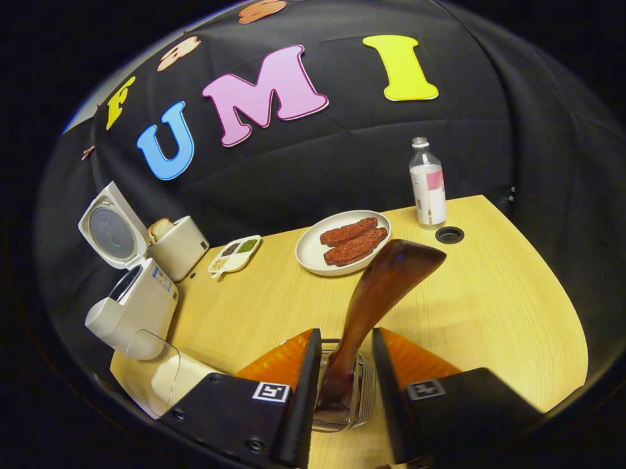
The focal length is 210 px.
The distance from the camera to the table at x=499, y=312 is 14.9 cm.
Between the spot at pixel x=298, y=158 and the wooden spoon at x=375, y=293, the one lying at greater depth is the spot at pixel x=298, y=158.
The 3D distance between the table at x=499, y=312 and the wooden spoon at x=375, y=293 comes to 20.2 cm.
